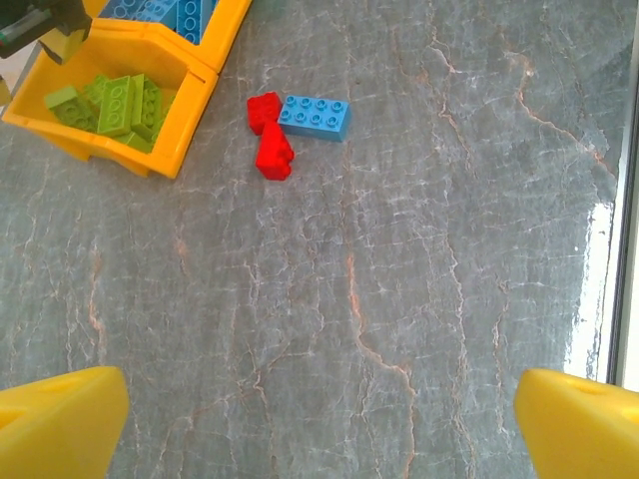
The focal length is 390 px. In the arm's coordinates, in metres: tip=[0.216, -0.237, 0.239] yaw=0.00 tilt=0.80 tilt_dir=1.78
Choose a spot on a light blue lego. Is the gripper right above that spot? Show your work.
Light blue lego: pixel (315, 114)
Spot straight below the gripper: (387, 376)
Gap right in the image ≈ -0.050 m
Gap up in the image ≈ 0.233 m
Image right, in the arm's axes = (cos(yaw), sin(yaw)) = (cos(0.00), sin(0.00)) = (1.000, 0.000)
Image up, in the arm's axes = (-sin(yaw), cos(yaw)) = (0.000, 1.000)
Move = gap right × image right + gap up × image up = -0.050 × (1.000, 0.000) + 0.233 × (0.000, 1.000) = (-0.050, 0.233) m
Goal = tip + move = (0.216, -0.237) + (-0.050, 0.233) = (0.166, -0.004) m
Distance to move = √((-0.050)² + 0.233²) = 0.238 m
Lined up (within 0.02 m)? 0.238 ≥ 0.02, so no
